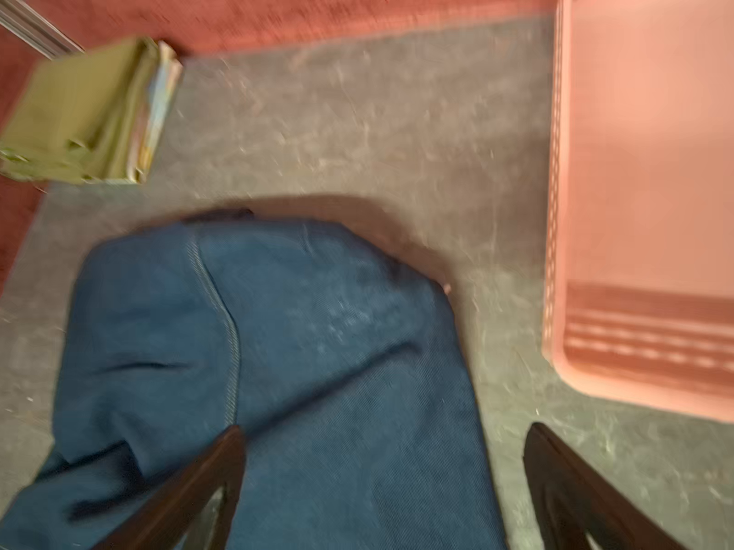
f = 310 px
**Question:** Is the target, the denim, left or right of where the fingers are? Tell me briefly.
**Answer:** Left!

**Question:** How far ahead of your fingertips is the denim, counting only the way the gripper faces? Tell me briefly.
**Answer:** The denim is 18.0 cm ahead.

